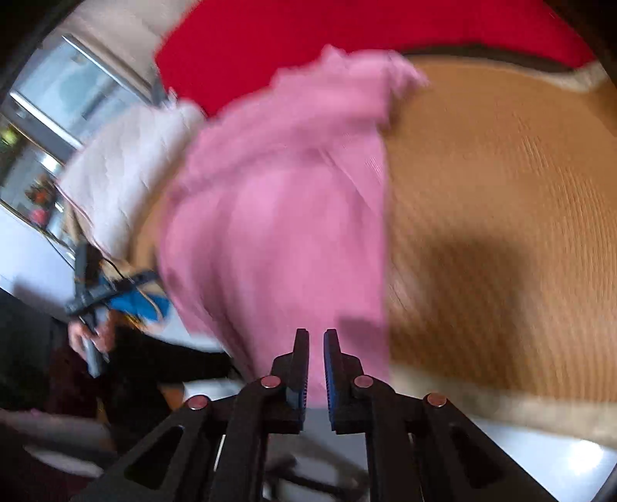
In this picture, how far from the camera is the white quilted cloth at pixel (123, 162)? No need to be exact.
61cm
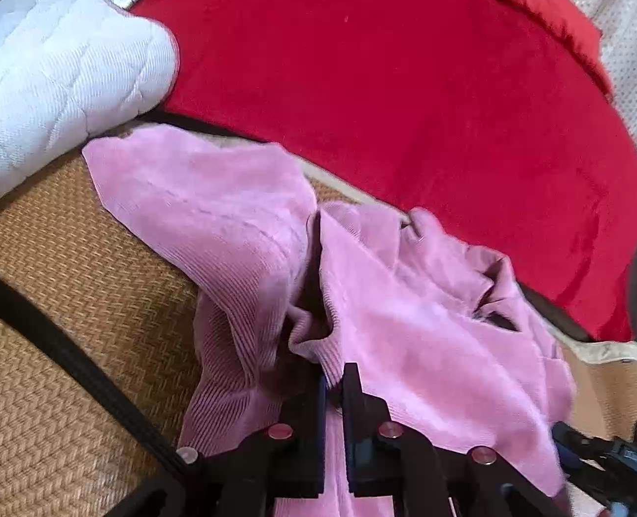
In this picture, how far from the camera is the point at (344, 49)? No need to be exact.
33cm
